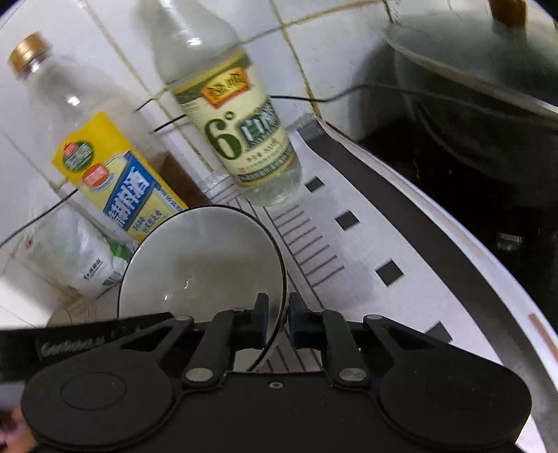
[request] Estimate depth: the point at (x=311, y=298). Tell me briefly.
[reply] Maybe 0.183 m.
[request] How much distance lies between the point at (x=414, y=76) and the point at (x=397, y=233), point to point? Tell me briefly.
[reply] Straight line: 0.129 m.
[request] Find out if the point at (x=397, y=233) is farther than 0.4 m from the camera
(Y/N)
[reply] N
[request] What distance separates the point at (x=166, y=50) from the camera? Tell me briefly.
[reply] Approximately 0.137 m.
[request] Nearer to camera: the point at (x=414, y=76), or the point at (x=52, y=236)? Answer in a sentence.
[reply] Pretty sure it's the point at (x=414, y=76).
